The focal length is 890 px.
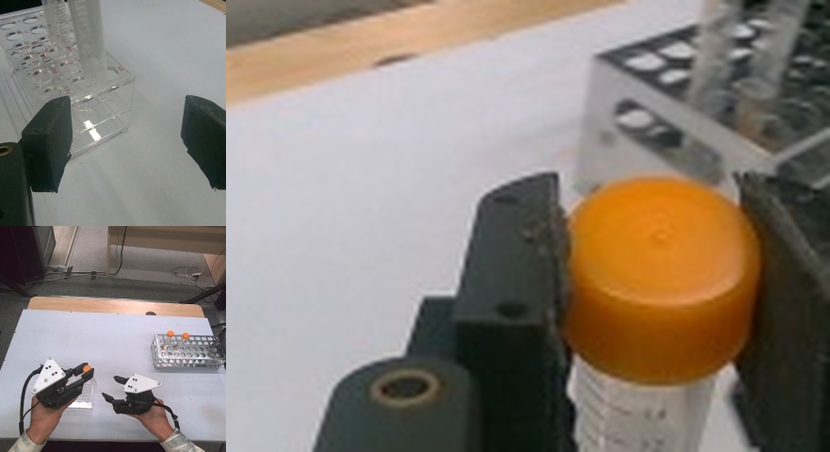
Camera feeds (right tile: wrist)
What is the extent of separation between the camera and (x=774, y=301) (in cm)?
9.3

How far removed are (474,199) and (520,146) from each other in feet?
0.188

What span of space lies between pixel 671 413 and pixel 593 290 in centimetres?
2.0

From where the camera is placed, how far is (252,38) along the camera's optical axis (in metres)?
1.994

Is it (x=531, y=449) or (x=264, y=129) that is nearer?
(x=531, y=449)

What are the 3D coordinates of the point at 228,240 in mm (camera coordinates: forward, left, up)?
(388, 129, -6)

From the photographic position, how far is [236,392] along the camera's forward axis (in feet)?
1.047

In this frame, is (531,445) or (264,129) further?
(264,129)

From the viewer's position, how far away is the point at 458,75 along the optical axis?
0.531 m

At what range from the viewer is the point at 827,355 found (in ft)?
0.254

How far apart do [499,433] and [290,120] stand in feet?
1.364

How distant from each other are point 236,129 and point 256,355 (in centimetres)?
16.5

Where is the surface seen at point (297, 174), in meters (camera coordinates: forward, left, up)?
(0.433, 0.110, 0.025)

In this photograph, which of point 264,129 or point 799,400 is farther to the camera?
point 264,129

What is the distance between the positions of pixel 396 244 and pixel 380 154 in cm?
7.4

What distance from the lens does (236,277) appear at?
0.369 meters

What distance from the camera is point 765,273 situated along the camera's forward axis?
0.097m

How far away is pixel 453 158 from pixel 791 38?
17.6cm

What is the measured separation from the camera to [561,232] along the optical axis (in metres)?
0.101

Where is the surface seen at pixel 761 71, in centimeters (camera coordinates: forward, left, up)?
(41.1, -10.9, 7.2)

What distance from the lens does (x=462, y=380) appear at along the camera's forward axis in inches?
2.95
